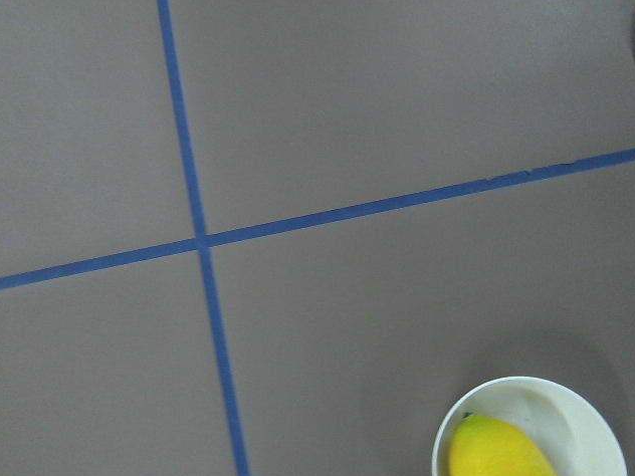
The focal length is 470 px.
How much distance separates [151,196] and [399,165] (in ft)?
0.675

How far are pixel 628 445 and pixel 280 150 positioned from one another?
33.9 centimetres

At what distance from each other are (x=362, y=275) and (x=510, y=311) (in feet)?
0.375

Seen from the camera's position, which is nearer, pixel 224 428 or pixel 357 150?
pixel 224 428

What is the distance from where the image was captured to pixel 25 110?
409 millimetres

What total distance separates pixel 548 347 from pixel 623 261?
87mm

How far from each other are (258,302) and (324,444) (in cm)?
11.6

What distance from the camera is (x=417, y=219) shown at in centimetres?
36.8

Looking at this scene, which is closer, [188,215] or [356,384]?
[356,384]

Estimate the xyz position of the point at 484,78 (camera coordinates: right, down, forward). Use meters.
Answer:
(0.137, -0.130, 0.382)

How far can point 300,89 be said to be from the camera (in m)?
0.392

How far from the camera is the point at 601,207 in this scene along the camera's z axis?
14.10 inches

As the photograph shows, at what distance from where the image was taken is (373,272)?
1.193 feet

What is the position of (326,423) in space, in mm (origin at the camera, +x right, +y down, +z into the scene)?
(6, 139, 348)

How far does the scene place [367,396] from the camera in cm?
34.9

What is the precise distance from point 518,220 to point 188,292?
0.871ft

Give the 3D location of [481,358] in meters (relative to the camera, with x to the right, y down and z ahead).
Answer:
(0.122, 0.090, 0.347)

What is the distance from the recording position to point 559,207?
0.361 meters

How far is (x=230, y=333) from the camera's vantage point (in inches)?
14.34

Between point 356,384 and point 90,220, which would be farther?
point 90,220

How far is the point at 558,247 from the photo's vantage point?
1.167 feet
